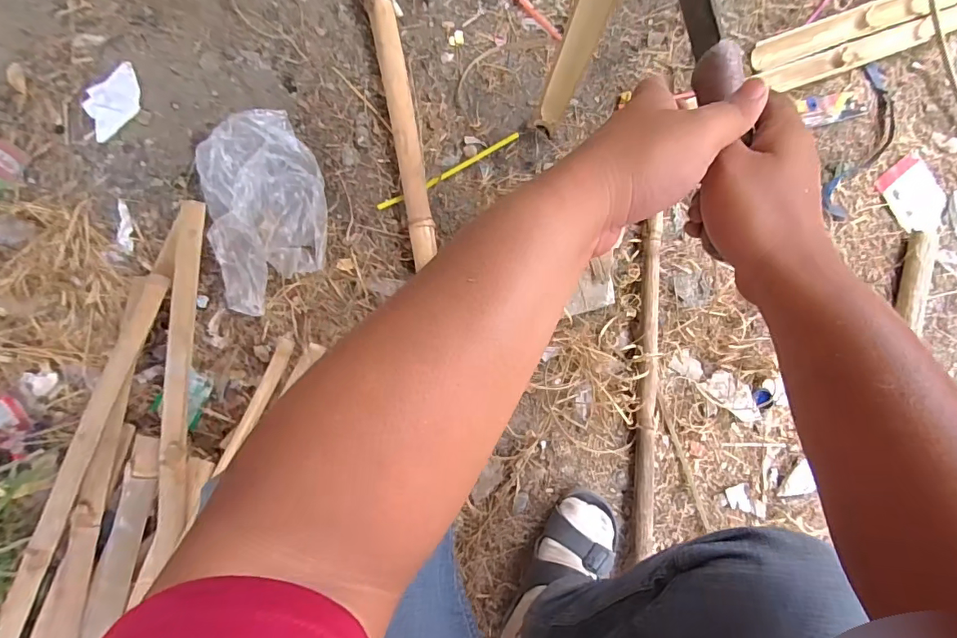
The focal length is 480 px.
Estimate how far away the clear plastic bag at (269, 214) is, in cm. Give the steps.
Edge pixels: (229, 115), (262, 313)
Physical size: about 27.6 cm
Size in pixels = sqrt((262 - 229)^2 + (313 - 115)^2) = 201 px
Distance = focal length * physical size / size in pixels = 480 * 27.6 / 201 = 65.9 cm
